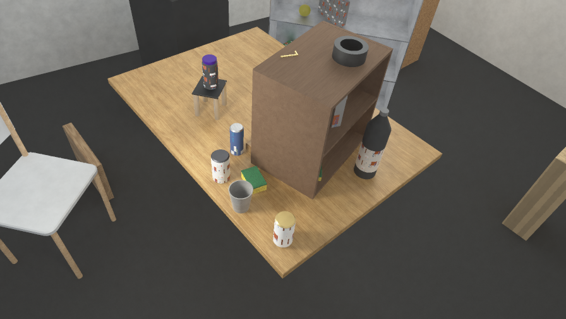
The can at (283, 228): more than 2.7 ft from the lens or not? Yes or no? Yes.
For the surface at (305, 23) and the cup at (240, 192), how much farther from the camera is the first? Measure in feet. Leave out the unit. 3.4
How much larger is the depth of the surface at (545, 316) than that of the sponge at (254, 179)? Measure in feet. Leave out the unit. 2.4
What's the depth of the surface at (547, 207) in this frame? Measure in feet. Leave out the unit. 7.6
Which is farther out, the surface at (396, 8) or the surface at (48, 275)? surface at (396, 8)
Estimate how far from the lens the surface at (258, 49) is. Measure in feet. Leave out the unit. 7.1
